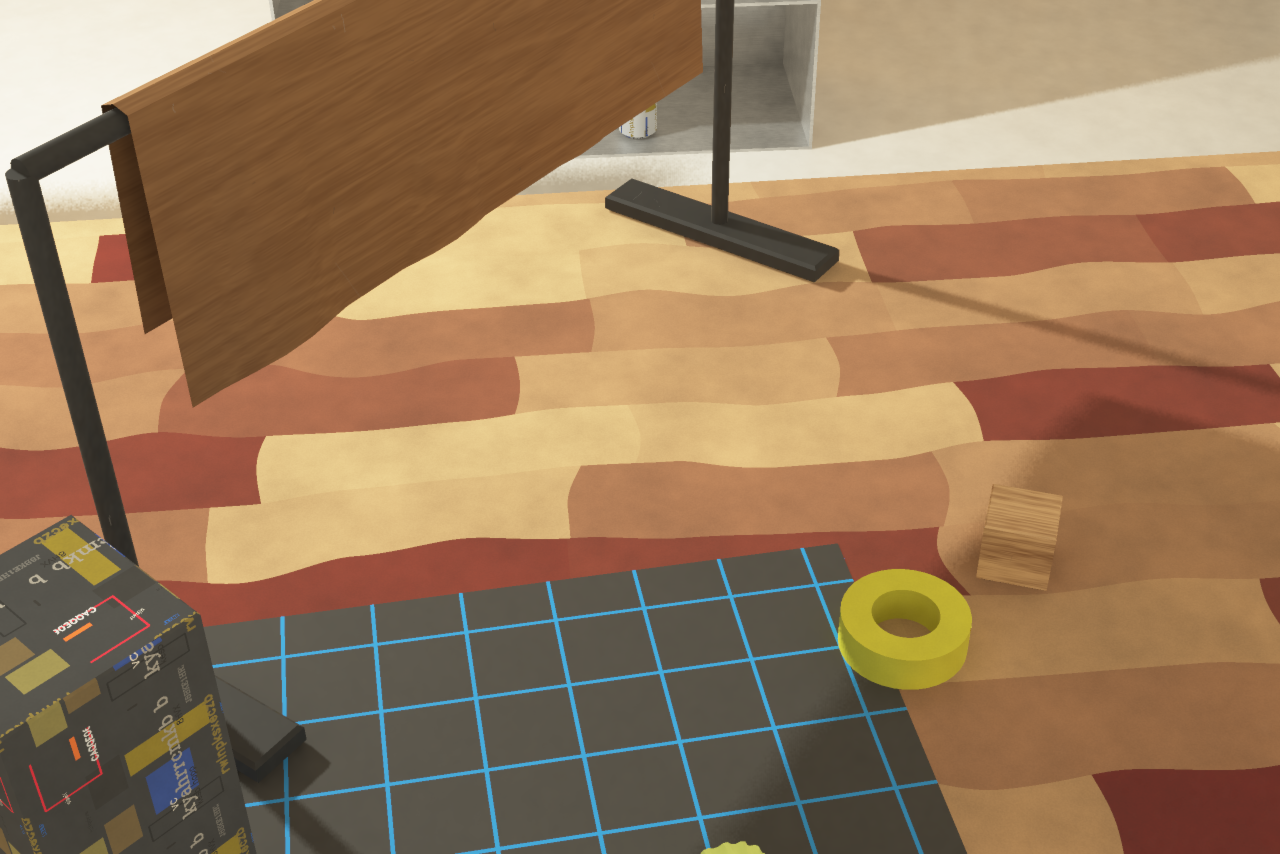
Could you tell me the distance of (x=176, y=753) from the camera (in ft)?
1.731

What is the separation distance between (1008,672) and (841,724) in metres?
0.087

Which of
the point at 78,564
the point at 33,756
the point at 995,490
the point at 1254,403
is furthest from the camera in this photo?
the point at 1254,403

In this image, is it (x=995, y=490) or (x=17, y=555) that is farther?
(x=995, y=490)

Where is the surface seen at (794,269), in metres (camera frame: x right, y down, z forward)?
(0.096, -0.098, 1.039)

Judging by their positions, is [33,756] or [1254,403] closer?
[33,756]

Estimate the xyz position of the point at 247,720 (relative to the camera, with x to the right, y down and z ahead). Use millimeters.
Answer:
(-174, 130, 740)

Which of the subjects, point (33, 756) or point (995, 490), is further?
point (995, 490)

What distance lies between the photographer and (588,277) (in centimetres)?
104.5

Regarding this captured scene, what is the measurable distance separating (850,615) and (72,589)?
0.381 metres

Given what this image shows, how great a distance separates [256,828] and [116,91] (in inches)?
93.54

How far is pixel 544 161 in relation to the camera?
0.863 m

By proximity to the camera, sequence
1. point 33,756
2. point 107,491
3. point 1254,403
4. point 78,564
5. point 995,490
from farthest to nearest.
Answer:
point 1254,403 > point 995,490 > point 107,491 > point 78,564 > point 33,756

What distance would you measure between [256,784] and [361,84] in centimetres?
30.8

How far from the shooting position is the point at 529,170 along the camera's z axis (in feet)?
2.804

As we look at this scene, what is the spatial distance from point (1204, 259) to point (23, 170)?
2.412 ft

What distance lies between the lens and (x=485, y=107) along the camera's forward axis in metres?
0.806

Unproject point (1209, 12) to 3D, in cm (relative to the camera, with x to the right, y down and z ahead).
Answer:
(104.4, -76.0, 306.5)

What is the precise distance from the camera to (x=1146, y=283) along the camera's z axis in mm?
1035

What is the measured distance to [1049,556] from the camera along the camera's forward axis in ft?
2.641

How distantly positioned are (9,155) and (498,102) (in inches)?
82.61

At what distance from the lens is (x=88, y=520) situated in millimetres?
866

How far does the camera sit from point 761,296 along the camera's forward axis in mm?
1027
